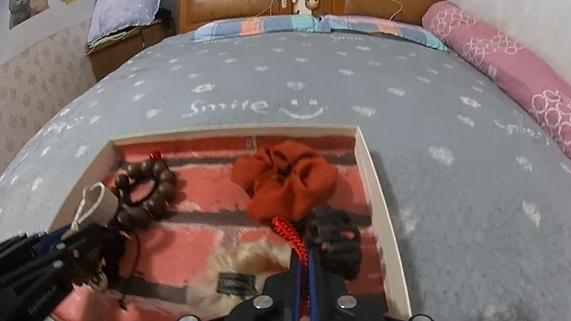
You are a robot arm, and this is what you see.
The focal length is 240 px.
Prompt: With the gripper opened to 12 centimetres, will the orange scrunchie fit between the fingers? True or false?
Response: true

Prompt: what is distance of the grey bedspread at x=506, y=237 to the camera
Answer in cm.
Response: ~18.4 centimetres

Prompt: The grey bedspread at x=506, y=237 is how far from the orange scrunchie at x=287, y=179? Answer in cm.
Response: ~23.2 centimetres

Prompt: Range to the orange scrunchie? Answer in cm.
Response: ~17.8 centimetres

